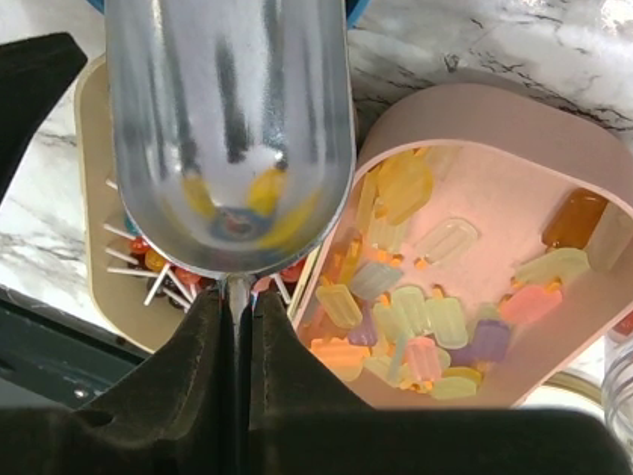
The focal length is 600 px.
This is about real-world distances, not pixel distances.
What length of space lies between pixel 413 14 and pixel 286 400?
153 millimetres

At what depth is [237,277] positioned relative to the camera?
13.2cm

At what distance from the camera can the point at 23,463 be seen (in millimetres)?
32

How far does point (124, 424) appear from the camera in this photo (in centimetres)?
7.2

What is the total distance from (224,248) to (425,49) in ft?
0.366

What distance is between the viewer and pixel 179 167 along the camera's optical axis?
0.453 feet

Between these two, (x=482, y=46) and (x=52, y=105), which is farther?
(x=482, y=46)

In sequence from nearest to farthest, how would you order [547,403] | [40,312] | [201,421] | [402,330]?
[201,421] < [402,330] < [547,403] < [40,312]

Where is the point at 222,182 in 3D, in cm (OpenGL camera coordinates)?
(-2.2, 1.3, -13.7)

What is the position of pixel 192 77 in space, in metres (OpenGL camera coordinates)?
(-0.029, 0.037, -0.134)

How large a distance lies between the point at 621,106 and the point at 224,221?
0.142 metres

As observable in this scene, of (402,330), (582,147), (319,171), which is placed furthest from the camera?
(402,330)

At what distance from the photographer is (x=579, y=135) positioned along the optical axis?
191 mm

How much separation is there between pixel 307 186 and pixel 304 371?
0.052 metres

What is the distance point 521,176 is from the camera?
22.4cm

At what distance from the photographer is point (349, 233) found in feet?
0.854

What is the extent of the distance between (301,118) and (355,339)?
0.187 meters

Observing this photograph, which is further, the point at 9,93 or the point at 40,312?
the point at 40,312

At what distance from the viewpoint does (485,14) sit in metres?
0.191

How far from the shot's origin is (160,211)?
0.459 feet

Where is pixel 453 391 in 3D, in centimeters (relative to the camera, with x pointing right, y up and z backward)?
(6.9, -7.8, -31.0)

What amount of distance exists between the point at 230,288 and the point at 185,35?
5.9 centimetres

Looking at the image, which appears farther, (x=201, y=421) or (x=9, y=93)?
(x=9, y=93)
